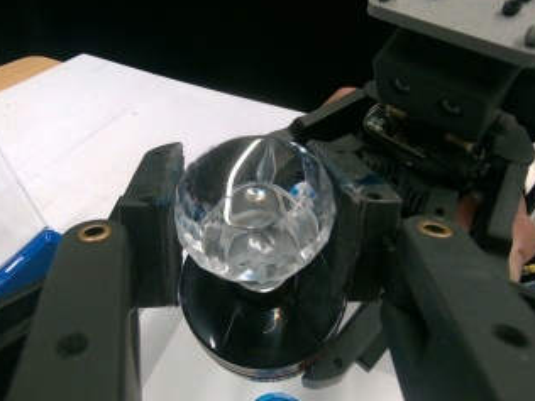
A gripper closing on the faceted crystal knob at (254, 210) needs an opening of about 3.9 centimeters.
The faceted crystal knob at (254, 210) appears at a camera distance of 8.9 centimeters.
